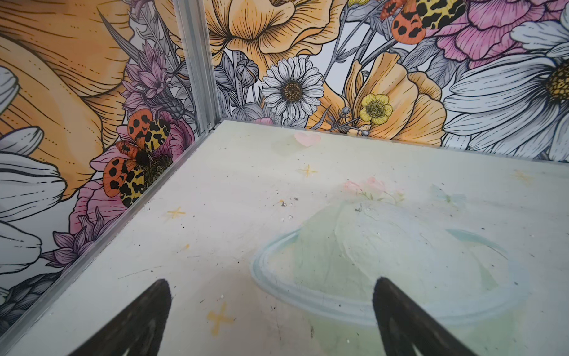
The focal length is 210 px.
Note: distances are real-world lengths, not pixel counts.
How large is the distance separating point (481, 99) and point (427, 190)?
0.20 m

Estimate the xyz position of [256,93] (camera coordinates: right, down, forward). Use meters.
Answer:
(-0.063, -0.174, 0.454)

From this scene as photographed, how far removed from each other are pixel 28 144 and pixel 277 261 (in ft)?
0.90

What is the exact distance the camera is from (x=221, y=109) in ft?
1.61

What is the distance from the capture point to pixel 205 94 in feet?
1.48

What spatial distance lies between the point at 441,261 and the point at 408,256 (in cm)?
3.2

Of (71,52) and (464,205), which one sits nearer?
(71,52)

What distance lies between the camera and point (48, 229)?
0.720 ft

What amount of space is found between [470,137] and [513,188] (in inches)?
4.99

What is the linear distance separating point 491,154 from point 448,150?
0.11m

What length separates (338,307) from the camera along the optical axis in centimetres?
19.4

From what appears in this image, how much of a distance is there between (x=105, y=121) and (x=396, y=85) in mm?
467

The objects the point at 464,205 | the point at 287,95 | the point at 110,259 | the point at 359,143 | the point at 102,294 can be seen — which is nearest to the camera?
the point at 102,294

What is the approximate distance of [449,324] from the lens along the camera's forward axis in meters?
0.19

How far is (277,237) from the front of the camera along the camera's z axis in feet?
0.80

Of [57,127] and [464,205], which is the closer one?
[57,127]

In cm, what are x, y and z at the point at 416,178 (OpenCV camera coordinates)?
(20.1, 0.1, 33.1)

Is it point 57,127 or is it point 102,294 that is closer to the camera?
point 102,294

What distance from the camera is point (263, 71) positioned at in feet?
1.39

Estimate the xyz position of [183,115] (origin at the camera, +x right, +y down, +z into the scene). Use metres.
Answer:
(-0.208, -0.120, 0.415)

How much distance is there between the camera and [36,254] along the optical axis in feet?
0.70

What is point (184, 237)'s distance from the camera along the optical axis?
236 mm

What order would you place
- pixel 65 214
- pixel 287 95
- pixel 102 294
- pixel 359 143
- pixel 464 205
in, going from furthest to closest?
pixel 287 95 → pixel 359 143 → pixel 464 205 → pixel 65 214 → pixel 102 294
